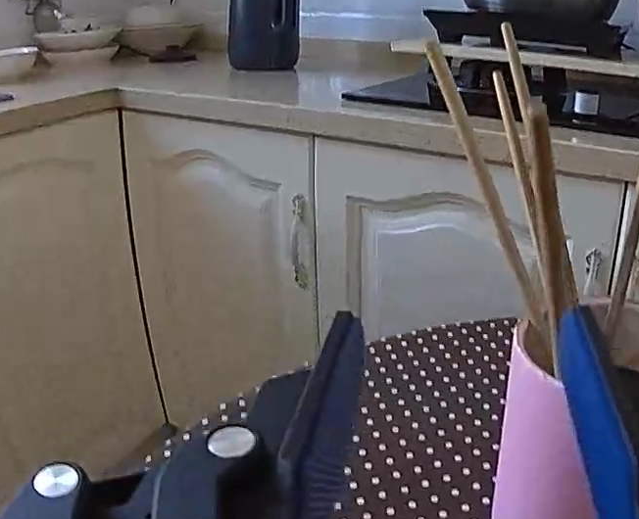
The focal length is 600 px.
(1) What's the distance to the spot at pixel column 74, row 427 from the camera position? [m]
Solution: about 1.034 m
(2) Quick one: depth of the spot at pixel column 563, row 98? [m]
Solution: about 0.757 m
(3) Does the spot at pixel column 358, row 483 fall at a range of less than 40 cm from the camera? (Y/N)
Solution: Y
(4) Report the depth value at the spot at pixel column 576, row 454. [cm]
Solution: about 20.3 cm
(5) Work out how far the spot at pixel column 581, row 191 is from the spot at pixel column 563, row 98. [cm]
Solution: about 19.8 cm
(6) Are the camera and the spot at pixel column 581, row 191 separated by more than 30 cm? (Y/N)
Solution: Y
